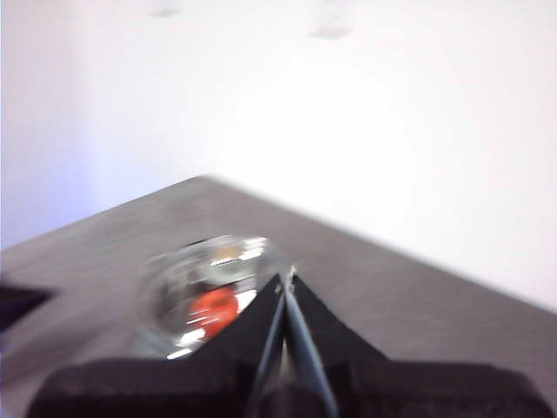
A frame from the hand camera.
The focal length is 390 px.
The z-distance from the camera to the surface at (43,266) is 32.1 in.
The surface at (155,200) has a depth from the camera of 43.2 in.
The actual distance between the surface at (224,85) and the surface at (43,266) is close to 24.9 in.
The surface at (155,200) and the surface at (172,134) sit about 11.1 in from each other.
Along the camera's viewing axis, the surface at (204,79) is 44.1 in out.
